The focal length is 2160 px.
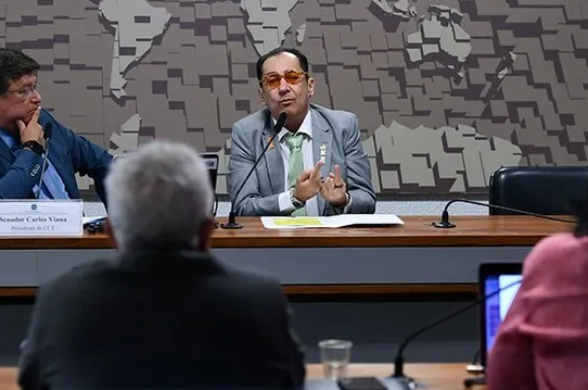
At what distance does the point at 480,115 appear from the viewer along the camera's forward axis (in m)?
9.60

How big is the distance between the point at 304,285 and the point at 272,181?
176 centimetres

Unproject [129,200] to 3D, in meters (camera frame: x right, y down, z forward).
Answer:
(-0.25, 0.01, 3.31)

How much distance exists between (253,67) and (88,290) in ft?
20.5

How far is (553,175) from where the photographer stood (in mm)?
7758

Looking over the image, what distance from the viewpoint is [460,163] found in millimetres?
9610

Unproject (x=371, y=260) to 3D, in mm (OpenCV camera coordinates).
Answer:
(233, 196, 6516)

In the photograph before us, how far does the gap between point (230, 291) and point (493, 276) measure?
1281 mm

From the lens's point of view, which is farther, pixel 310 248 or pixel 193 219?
pixel 310 248

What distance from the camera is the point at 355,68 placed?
373 inches

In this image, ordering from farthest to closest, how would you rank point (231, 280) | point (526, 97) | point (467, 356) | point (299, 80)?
point (526, 97), point (299, 80), point (467, 356), point (231, 280)

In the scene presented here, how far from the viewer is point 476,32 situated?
960 centimetres

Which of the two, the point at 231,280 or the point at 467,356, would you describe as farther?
the point at 467,356

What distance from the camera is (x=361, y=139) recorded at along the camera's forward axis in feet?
30.8

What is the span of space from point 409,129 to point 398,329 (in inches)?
120

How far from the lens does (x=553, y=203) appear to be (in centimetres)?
775

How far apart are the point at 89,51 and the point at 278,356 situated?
6.22 m

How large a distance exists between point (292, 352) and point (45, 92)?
6.17m

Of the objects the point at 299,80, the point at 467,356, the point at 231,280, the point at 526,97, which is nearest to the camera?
the point at 231,280

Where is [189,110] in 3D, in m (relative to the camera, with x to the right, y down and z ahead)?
(-0.45, -0.37, 9.37)

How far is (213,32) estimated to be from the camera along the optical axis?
9376mm

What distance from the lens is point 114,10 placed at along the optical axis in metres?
9.33

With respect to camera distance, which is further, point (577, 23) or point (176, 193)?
point (577, 23)
